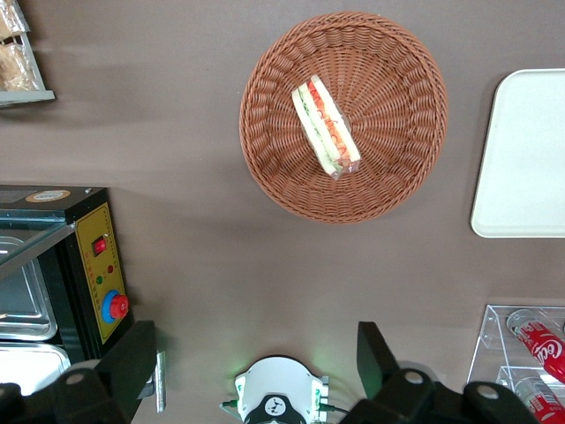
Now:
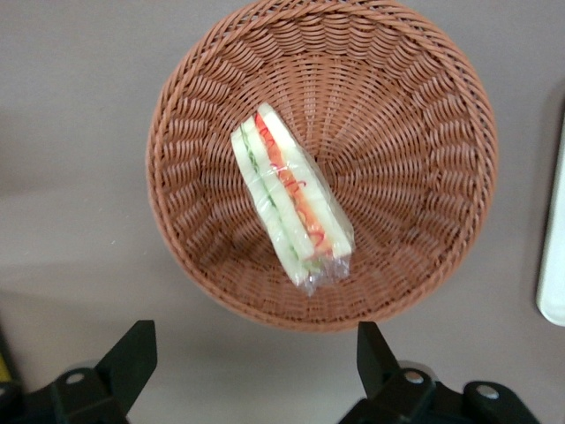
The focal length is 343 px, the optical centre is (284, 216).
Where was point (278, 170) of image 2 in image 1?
[321, 113]
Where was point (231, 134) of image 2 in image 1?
[292, 92]
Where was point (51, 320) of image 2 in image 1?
[149, 211]
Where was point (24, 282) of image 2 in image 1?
[135, 182]
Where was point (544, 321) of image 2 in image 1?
[474, 235]
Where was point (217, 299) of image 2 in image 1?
[271, 196]
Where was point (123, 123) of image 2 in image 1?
[220, 79]
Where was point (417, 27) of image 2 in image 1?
[408, 39]
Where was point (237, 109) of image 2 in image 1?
[296, 77]
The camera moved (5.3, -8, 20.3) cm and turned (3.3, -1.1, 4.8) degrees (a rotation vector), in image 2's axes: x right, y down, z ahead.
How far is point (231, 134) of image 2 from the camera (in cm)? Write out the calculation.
Match in image 1: (292, 92)
Lens distortion: small
With the camera's turn undone = (292, 92) rotated by (-3.3, 1.1, -4.8) degrees = (289, 113)
Shift in x = 289 − 231 = 58 px
Pixels from centre = 289 − 284 = 5 px
Depth = (focal length × move right − pixels from centre × move ahead) ÷ shift = (343 × 5.3 − 5 × 20.3) ÷ 58 = (1817.9 − 101.5) ÷ 58 = 1716.4 ÷ 58 = 29.6 cm
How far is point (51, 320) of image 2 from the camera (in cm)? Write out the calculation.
Match in image 1: (149, 211)
Lens distortion: small
With the camera's turn undone = (149, 211) rotated by (-3.3, 1.1, -4.8) degrees = (157, 242)
Shift in x = 157 − 51 = 106 px
Pixels from centre = 157 − 284 = -127 px
Depth = (focal length × move right − pixels from centre × move ahead) ÷ shift = (343 × 5.3 − (-127) × 20.3) ÷ 106 = (1817.9 − (-2578.1)) ÷ 106 = 4396 ÷ 106 = 41.5 cm
